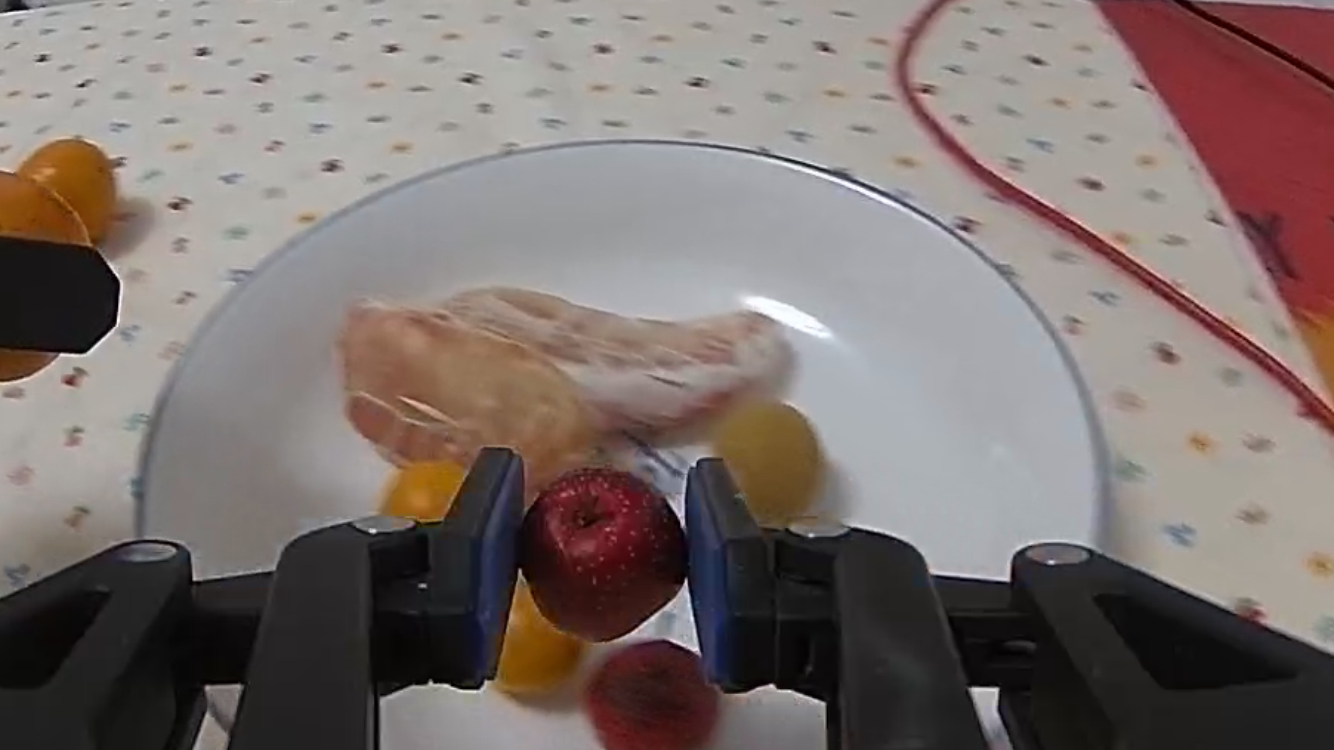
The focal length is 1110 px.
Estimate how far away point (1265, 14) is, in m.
0.464
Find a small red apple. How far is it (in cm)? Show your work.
Pixel: (601, 549)
Endpoints: (559, 477), (641, 623)
Apparent span = √((641 − 559)² + (623 − 477)²) = 167 px
Real span ≈ 1.9 cm
Depth = focal length × real span ÷ apparent span = 1110 × 1.9 ÷ 167 = 12.6 cm
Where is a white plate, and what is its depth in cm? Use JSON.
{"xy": [947, 403], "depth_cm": 25.4}
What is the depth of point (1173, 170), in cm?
35.8
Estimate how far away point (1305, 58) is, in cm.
43.0
